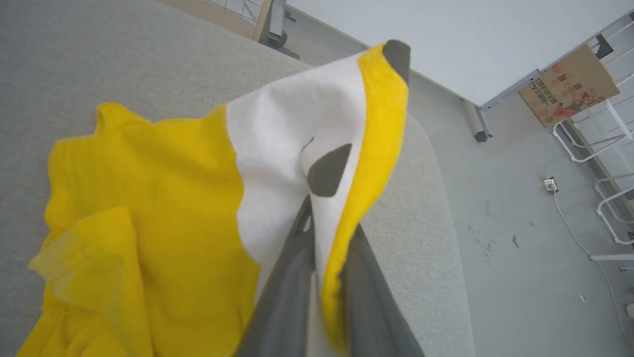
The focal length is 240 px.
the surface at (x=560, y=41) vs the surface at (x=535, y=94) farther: The surface at (x=535, y=94).
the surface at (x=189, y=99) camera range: 23.0 centimetres.
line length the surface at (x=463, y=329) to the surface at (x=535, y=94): 250.1 centimetres.
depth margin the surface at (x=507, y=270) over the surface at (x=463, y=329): 75.6 centimetres.
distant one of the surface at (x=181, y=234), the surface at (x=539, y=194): The surface at (x=539, y=194).
